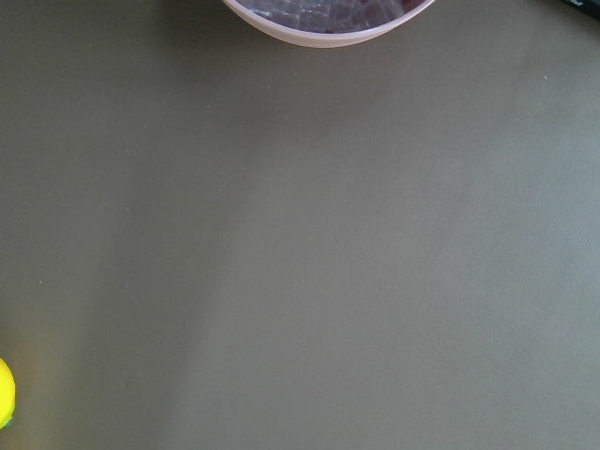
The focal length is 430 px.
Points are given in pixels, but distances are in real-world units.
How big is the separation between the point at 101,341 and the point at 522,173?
39.0cm

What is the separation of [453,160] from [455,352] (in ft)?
0.557

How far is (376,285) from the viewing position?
0.378 m

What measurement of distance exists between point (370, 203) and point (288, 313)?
0.389ft

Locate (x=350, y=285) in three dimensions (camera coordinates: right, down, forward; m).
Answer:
(0.042, 0.054, 0.376)

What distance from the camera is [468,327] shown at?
38.5cm

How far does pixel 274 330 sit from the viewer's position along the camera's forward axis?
0.375 m

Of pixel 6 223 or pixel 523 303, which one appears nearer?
pixel 6 223

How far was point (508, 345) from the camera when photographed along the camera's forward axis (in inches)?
15.28

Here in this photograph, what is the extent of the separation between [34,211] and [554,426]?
0.495 m

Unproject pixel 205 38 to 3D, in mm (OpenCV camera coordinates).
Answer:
(-78, -151, 354)

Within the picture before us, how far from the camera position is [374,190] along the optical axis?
1.219ft

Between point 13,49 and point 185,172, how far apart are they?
0.167 metres

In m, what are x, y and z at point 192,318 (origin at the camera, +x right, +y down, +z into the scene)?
(-0.093, 0.081, 0.371)

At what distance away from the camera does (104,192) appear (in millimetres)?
359

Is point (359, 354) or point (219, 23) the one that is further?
point (359, 354)

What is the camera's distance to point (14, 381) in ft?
1.199

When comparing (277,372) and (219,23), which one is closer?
(219,23)

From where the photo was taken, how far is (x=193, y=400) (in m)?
0.375

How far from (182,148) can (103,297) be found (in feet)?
0.466

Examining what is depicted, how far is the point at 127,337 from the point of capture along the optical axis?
1.209 ft
